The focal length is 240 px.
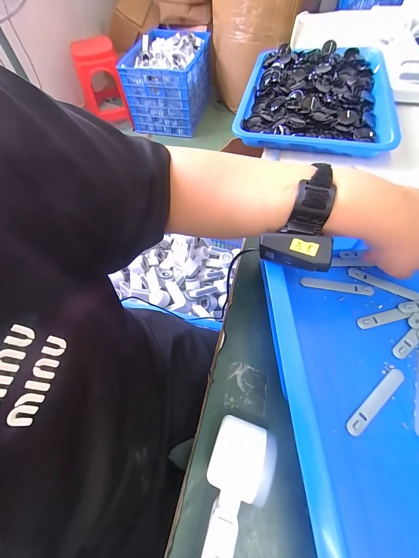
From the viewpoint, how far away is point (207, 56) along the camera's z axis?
1.795m

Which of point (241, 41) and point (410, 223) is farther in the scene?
point (241, 41)

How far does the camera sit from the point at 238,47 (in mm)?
1708

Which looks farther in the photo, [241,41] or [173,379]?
[241,41]

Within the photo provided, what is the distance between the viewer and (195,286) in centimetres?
93.5

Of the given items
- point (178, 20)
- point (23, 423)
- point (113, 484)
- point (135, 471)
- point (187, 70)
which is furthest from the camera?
point (178, 20)

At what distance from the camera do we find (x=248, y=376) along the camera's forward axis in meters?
0.295

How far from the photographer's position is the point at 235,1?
1498 millimetres

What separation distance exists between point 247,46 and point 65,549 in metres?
2.404

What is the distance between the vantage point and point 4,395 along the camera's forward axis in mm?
166

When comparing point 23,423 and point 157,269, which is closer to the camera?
point 23,423

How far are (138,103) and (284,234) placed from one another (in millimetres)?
1962

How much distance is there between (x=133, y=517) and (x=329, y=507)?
0.239 m

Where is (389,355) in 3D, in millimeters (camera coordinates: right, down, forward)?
(218, 93, 292)

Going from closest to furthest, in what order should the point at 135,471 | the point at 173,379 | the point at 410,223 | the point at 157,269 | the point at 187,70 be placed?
the point at 410,223 < the point at 135,471 < the point at 173,379 < the point at 157,269 < the point at 187,70

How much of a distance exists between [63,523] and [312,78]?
2.969 ft

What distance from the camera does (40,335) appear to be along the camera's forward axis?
7.32 inches

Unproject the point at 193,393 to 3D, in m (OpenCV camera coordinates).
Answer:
(-0.031, 0.222, 0.469)

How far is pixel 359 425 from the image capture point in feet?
0.836

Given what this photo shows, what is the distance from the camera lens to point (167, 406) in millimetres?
425

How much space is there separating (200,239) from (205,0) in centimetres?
207.2

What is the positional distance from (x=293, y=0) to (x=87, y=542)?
7.616ft

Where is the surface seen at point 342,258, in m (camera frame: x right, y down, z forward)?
(0.198, -0.031, 0.359)
